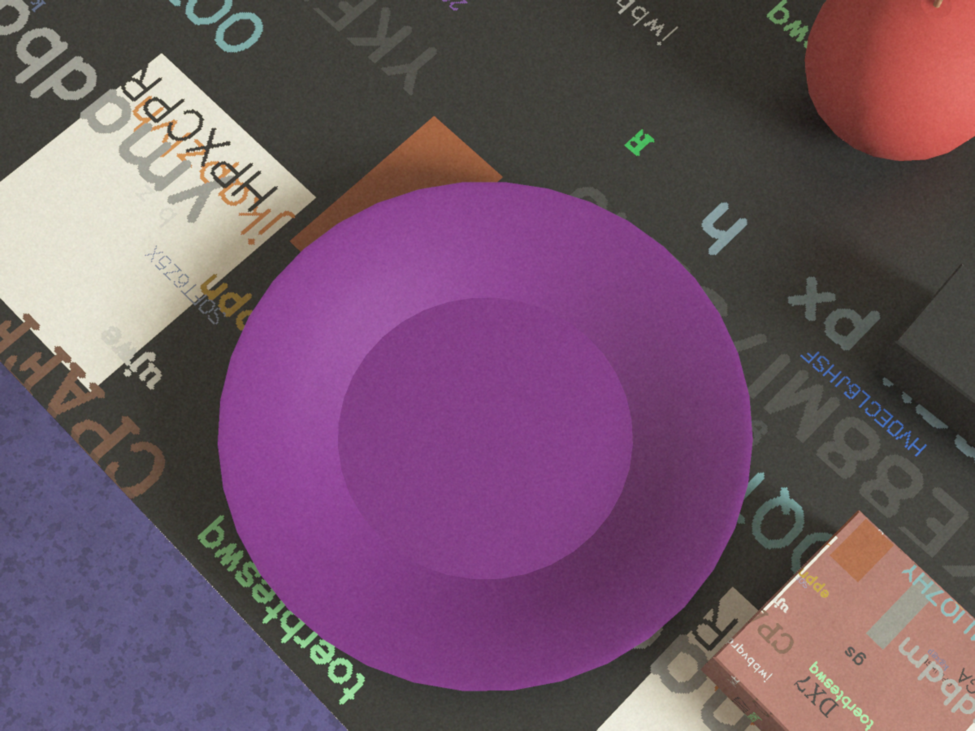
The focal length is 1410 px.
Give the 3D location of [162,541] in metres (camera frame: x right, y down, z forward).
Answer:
(-0.291, 0.157, 1.259)

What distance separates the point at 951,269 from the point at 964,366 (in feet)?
0.20

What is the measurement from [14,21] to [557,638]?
34.8 centimetres

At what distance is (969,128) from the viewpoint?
0.53 m

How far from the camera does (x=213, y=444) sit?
53.4 centimetres

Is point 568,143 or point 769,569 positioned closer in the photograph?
point 769,569

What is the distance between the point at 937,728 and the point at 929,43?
24.3 cm

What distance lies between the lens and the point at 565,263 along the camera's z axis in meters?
0.55

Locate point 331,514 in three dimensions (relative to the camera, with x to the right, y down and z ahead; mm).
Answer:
(-57, 55, 517)

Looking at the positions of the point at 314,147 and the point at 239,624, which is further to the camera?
the point at 239,624

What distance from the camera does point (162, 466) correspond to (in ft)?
1.74

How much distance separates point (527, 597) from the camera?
0.51m

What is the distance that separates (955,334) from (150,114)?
0.33 metres

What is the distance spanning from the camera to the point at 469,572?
0.51 m

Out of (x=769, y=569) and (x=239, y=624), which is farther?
(x=239, y=624)

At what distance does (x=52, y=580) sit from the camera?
1.25m

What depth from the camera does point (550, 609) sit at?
502 mm

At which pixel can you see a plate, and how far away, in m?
(485,436), 0.531 m
